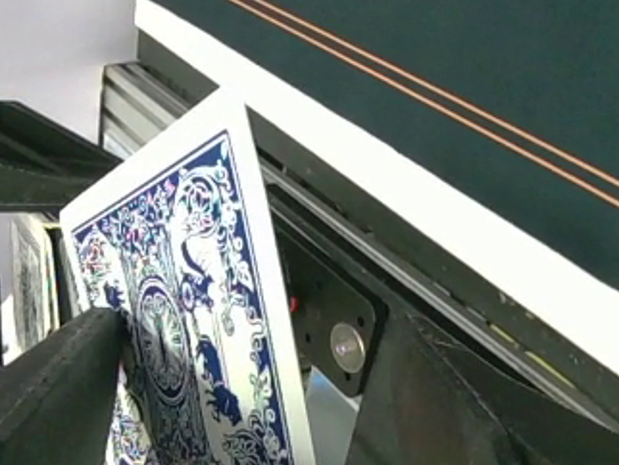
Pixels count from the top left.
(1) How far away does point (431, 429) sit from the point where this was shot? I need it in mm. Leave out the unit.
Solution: 114
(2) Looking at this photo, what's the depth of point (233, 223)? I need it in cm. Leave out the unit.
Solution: 11
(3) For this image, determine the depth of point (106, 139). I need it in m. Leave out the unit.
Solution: 0.71
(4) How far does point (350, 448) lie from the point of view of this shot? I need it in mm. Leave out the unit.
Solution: 477
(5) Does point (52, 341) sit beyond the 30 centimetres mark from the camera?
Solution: Nope
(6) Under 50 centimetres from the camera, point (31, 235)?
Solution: Yep
